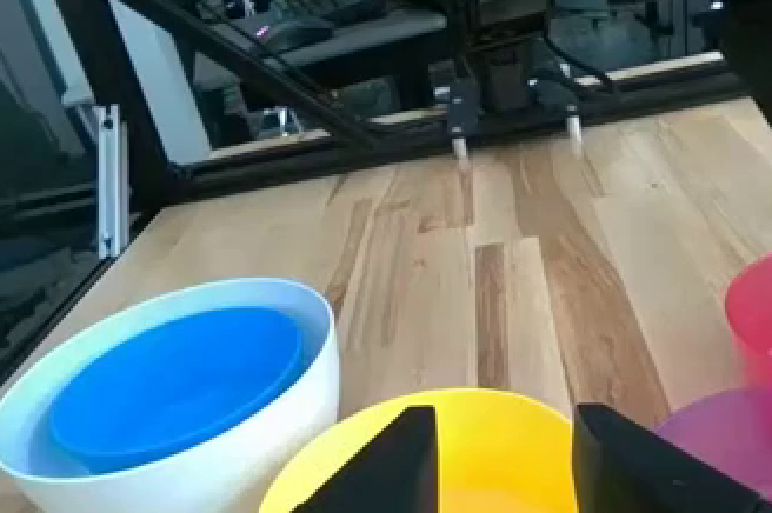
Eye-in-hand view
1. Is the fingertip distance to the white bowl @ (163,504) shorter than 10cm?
No.
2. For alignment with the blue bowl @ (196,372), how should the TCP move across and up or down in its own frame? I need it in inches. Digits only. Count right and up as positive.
[-5.6, -4.8]
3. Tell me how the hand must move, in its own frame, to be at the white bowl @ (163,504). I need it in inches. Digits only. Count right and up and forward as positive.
[-4.7, -4.8, 6.1]
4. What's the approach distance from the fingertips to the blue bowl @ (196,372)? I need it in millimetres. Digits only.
275
